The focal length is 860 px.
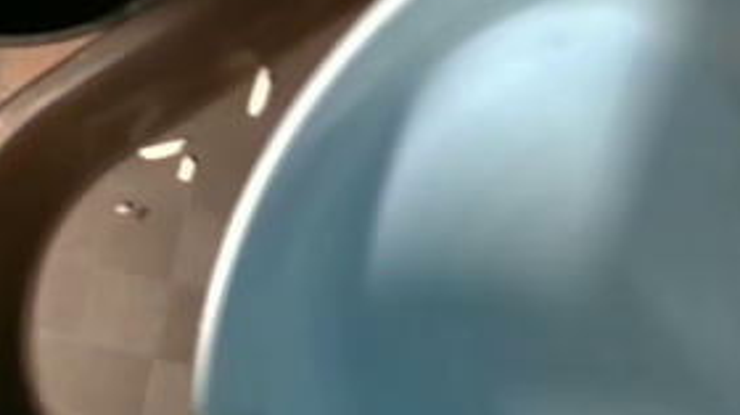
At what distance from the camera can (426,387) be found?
0.416ft

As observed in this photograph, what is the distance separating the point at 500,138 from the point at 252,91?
3.6cm

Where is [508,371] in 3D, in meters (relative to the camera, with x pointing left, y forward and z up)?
(-0.019, 0.130, -0.024)

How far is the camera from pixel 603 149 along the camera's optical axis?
12.3cm

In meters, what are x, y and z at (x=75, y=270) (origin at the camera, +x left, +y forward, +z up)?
(0.046, 0.129, -0.010)

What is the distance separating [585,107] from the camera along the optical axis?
0.394 feet

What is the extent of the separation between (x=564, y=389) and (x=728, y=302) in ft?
0.083

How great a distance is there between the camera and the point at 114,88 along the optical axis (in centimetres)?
11.6

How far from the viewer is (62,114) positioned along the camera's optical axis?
11.4 centimetres

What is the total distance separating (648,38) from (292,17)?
4.6 centimetres

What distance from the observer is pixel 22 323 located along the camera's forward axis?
12.8 cm

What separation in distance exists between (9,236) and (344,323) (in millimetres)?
51

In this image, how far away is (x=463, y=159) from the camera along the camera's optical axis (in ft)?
0.396

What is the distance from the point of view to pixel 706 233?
0.129 metres

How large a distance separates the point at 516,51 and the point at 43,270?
0.076m

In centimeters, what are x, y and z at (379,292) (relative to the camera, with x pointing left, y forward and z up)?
(-0.1, 12.3, -1.2)

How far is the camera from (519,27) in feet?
0.368

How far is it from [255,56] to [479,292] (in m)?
0.046
